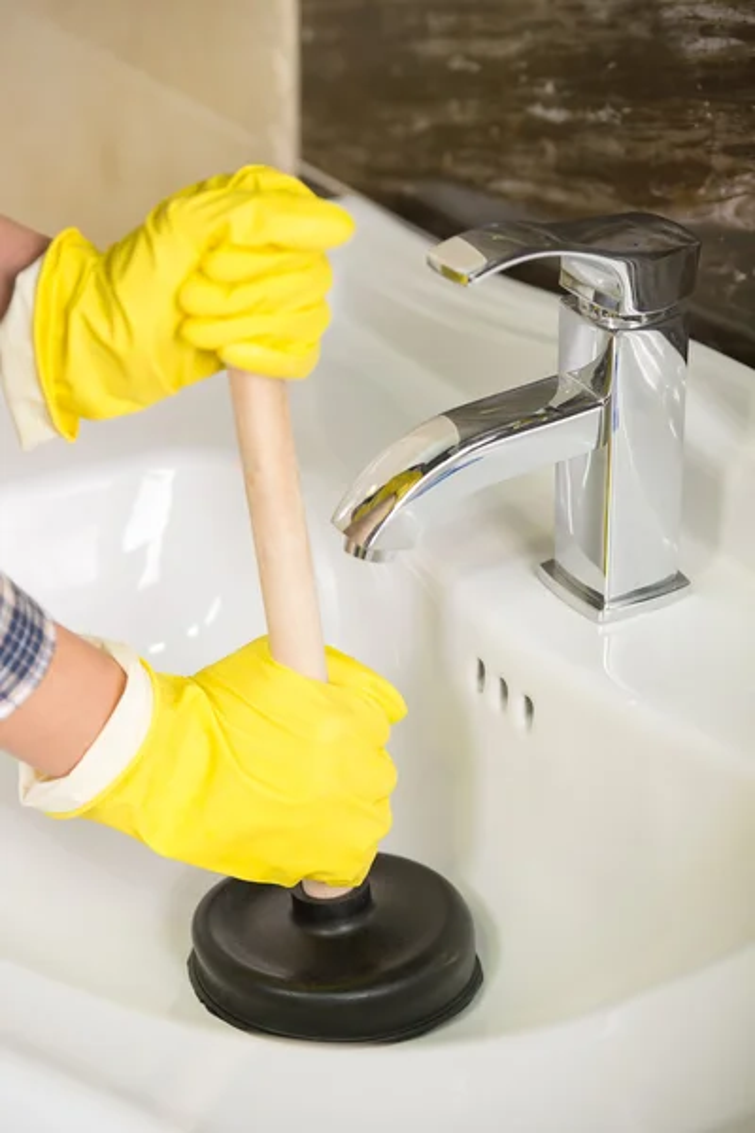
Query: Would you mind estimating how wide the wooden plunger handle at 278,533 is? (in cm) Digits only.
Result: 2.1
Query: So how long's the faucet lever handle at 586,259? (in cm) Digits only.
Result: 11.8
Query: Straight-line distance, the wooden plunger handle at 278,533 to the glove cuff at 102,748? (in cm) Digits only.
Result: 11.8
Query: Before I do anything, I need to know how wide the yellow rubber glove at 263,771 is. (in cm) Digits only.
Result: 10.4
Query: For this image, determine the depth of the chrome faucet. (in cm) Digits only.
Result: 111.3
